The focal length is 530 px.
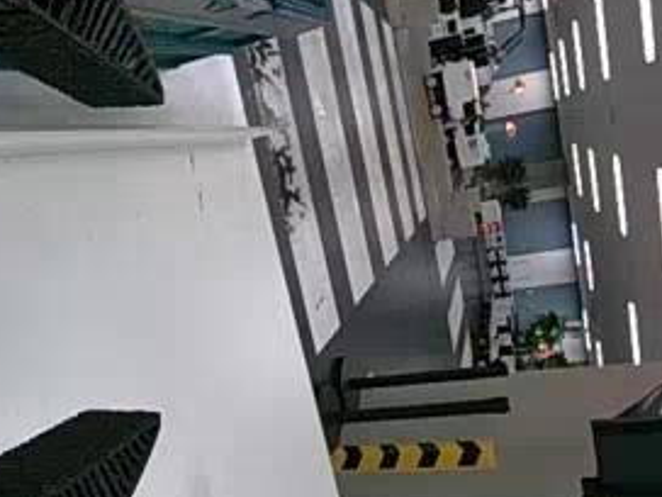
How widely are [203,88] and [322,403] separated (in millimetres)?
2182

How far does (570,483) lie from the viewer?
2.240 m

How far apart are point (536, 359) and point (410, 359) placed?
260.65 inches

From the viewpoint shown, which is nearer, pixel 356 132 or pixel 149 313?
pixel 149 313

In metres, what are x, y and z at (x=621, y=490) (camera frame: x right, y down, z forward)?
(0.849, 0.708, 1.470)

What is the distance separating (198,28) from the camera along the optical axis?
388 mm

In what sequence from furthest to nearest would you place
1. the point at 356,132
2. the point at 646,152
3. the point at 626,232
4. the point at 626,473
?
the point at 626,232, the point at 646,152, the point at 356,132, the point at 626,473

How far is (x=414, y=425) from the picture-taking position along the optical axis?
258.9cm

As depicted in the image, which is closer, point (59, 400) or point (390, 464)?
point (59, 400)

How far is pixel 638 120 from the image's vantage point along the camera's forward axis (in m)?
6.236

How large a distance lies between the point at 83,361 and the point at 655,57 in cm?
643.4

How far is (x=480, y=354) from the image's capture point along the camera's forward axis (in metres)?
9.287

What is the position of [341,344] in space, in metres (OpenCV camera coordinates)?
(0.067, 0.551, 3.016)

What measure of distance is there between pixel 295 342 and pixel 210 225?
206mm

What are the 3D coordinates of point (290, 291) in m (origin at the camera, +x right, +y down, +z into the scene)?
(-0.182, 0.199, 2.465)

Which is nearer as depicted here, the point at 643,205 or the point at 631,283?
the point at 643,205

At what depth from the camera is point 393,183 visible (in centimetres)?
489.0

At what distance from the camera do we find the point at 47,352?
13.06 inches

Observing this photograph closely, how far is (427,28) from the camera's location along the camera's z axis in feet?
27.352

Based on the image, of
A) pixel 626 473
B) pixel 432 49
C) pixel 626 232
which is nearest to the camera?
pixel 626 473

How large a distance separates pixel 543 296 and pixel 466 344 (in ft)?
13.985

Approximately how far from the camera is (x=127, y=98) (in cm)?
26.3

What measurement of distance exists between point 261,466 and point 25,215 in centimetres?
34.2
